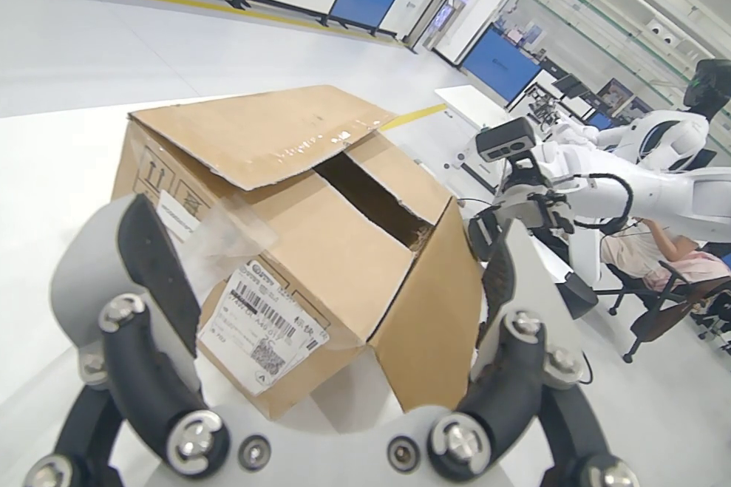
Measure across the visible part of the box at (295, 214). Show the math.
Physical size ≈ 29.9 cm
Edge pixels: (287, 90), (308, 395)
Apparent size = sqrt((308 - 287)^2 + (395 - 90)^2) = 306 px
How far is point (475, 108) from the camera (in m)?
1.74
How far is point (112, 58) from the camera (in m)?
1.67
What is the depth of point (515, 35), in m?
5.96
